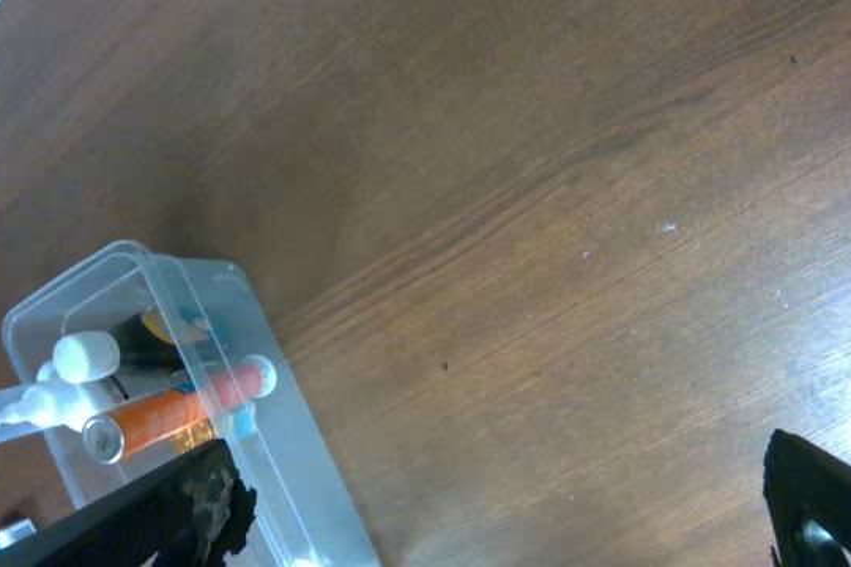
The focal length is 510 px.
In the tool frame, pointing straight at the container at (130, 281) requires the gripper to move down.
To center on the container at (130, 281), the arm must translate left.
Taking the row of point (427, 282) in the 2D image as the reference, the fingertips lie below it.
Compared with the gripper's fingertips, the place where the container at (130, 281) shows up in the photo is higher.
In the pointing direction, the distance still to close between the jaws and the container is 9.5 inches.
